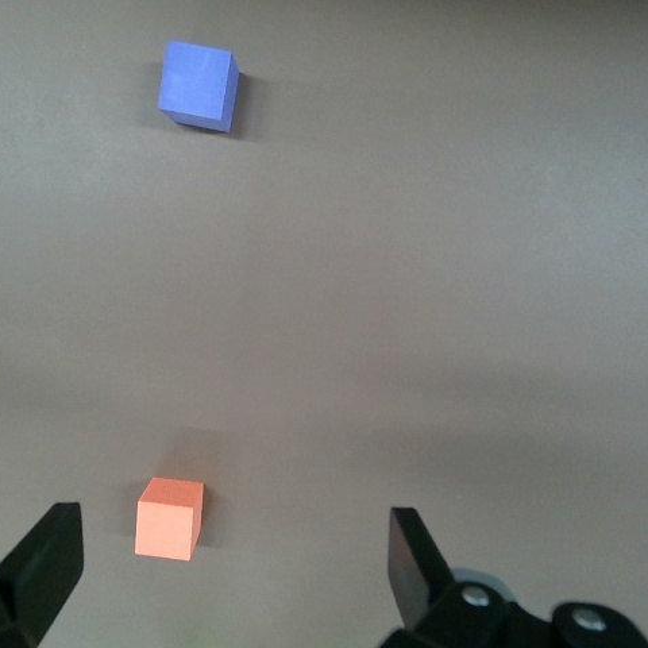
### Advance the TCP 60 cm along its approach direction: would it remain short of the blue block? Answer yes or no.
no

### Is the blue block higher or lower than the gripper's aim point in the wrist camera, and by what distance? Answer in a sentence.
In the gripper frame, the vertical correction needed to align with the blue block is 25.0 cm up.

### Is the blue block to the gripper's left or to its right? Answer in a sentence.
Aligning the TCP with the blue block requires a shift to the left.

